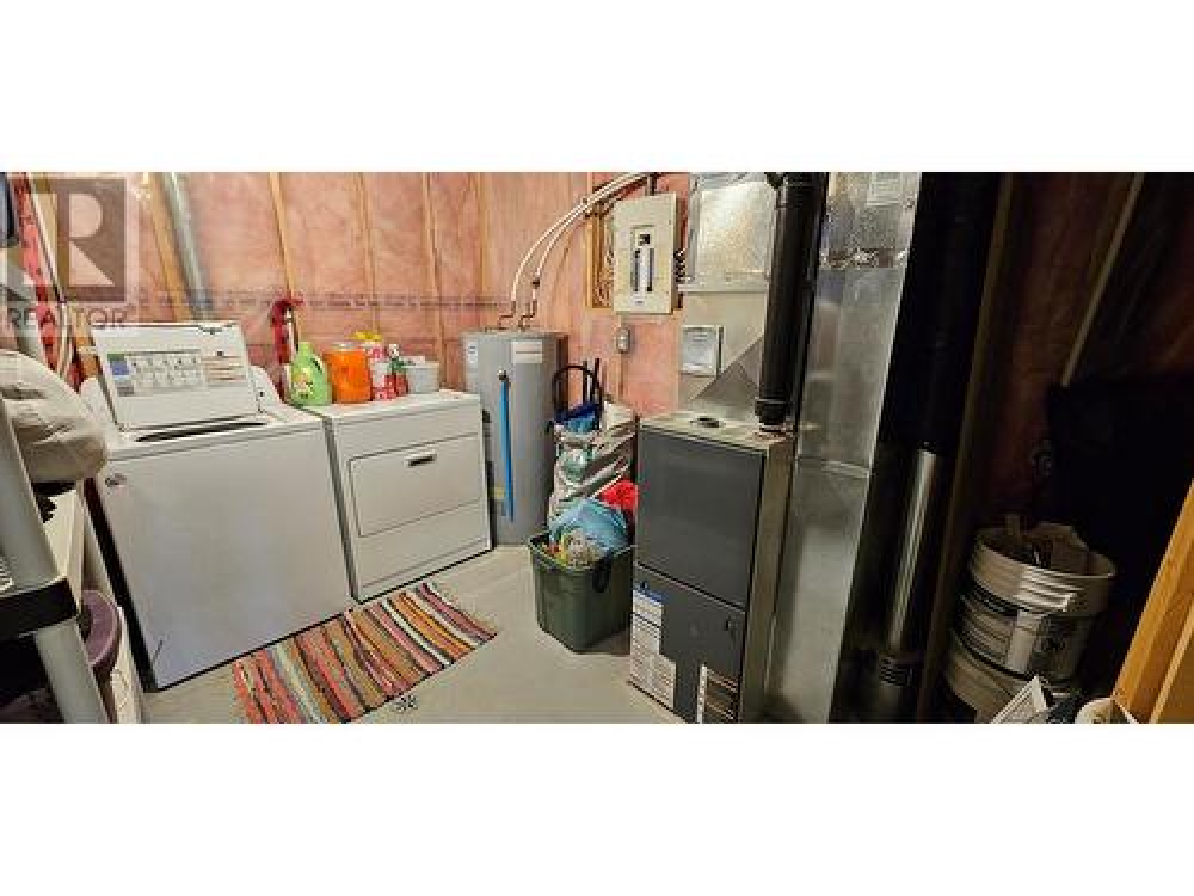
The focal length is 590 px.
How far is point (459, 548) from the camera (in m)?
2.624
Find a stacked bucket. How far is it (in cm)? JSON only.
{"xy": [1025, 615], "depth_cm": 141.6}
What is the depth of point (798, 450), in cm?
156.2
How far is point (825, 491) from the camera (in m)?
1.534
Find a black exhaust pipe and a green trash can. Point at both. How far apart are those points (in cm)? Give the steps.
Black exhaust pipe: at (789, 295), depth ≈ 149.6 cm
Green trash can: at (581, 596), depth ≈ 200.9 cm
Difference in the image plane ≈ 103.7 cm
Depth difference = 200.9 − 149.6 = 51.3 cm
Distance = √(difference in the image plane² + depth difference²) = √(103.7² + 51.3²) = 115.7 cm
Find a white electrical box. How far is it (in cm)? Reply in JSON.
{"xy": [645, 254], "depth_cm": 221.4}
